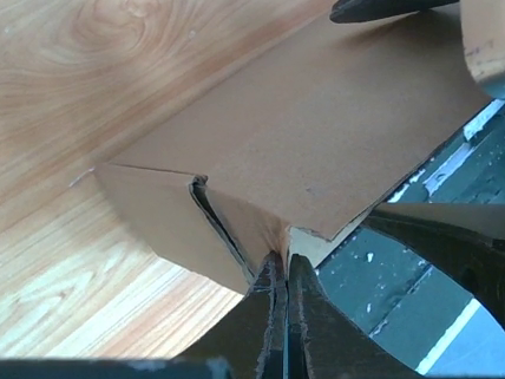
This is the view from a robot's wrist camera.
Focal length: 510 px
lateral gap to the box near (256,177) - Left by 0.9 centimeters.
depth to the box near (256,177) - 14.3 centimeters.
